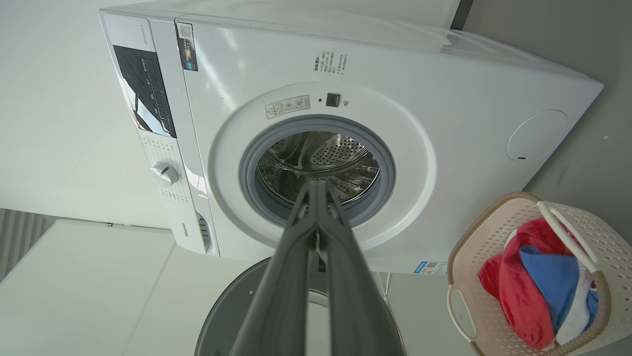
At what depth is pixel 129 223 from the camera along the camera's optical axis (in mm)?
1390

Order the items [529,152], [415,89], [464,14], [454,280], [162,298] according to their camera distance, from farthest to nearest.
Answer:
[162,298] → [464,14] → [454,280] → [529,152] → [415,89]

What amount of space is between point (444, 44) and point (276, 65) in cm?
30.2

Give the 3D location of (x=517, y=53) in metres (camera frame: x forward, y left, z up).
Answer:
(0.478, -0.415, 0.249)

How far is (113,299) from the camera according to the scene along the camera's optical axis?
1067mm

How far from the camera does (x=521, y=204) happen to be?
0.433 m

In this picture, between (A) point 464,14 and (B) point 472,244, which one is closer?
(B) point 472,244

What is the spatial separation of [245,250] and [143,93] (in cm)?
44.7

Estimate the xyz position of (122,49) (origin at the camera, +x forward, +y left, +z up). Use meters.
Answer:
(0.361, 0.290, 0.192)

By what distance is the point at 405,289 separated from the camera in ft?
3.583

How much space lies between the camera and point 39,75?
87.6cm

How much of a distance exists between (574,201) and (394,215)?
1.114ft

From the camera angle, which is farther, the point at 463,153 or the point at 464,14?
the point at 464,14

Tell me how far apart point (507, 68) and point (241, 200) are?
564 mm

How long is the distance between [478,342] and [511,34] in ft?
2.461

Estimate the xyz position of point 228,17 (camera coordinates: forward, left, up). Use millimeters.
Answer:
(359, 126, 236)

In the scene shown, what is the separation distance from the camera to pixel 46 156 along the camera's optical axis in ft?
3.614

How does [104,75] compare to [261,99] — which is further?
[104,75]

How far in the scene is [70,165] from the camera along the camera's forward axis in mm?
1142

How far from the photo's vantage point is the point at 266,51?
352 mm

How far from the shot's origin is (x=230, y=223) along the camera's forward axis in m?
0.600

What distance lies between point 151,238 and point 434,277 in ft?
4.630

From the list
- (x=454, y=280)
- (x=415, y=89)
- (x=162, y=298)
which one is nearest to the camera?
(x=415, y=89)
